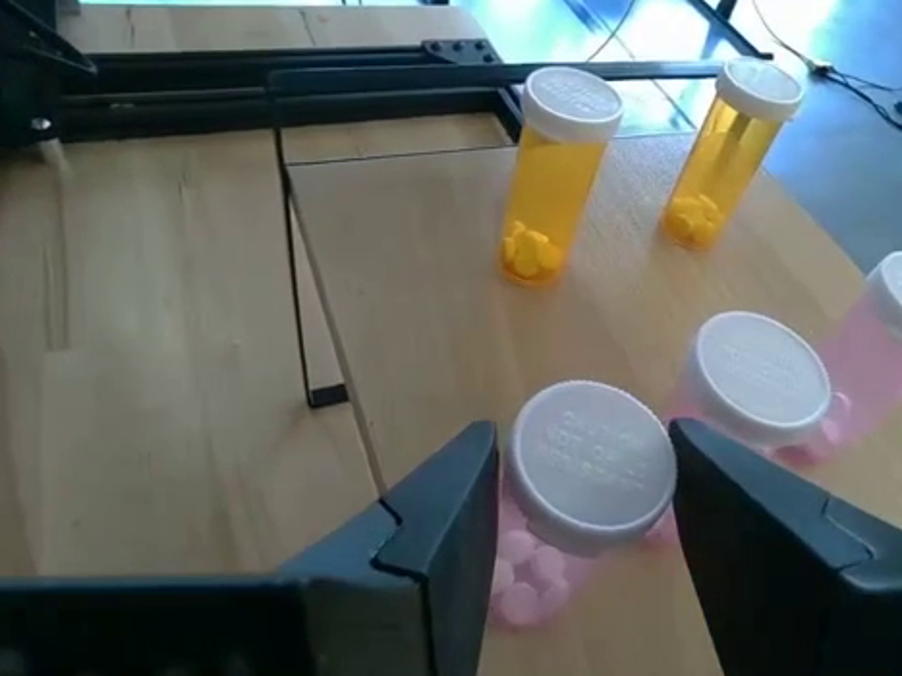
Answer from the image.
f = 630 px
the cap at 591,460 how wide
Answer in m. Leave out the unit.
0.026
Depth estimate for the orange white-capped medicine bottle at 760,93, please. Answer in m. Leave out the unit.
0.183
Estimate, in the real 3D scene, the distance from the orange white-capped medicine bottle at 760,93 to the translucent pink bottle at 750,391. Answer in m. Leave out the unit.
0.114
